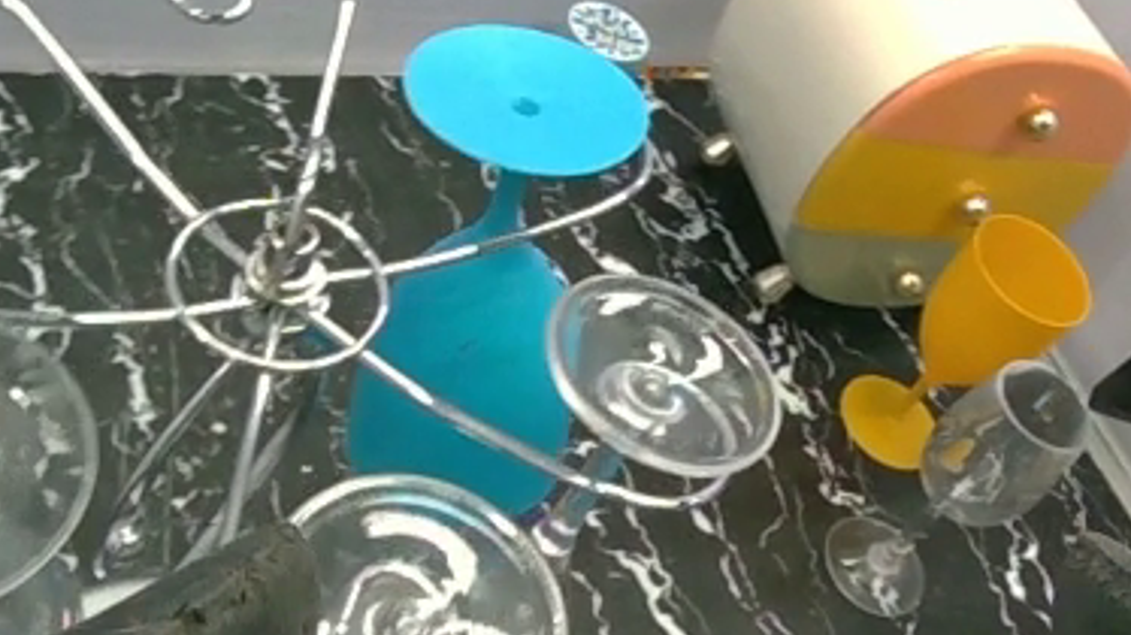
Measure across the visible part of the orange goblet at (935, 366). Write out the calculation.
Actual span ≈ 18.7 cm
Endpoints: (858, 444), (1059, 243)
Span in pixels = √((1059 − 858)² + (444 − 243)²) = 284 px
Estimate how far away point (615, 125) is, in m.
0.399
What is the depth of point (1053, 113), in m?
0.792
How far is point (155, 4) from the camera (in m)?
0.768
